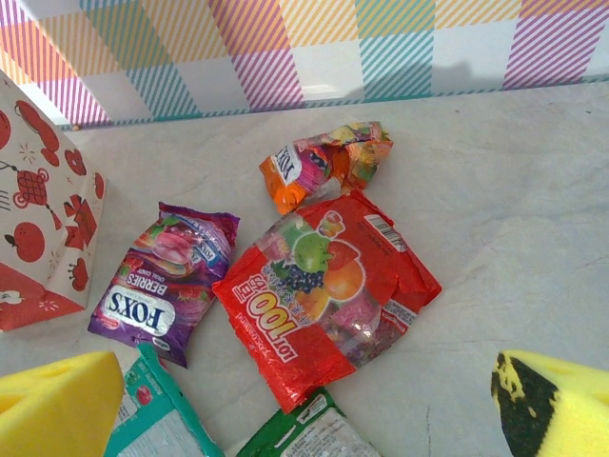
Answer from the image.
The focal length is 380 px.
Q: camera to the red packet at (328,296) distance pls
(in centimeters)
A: 31.1 centimeters
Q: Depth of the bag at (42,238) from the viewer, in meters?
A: 0.382 meters
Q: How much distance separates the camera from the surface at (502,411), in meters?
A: 0.089 meters
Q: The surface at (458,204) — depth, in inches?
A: 15.3 inches
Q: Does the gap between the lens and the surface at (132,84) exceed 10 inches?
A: yes
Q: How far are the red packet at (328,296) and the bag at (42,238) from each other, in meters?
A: 0.302 meters
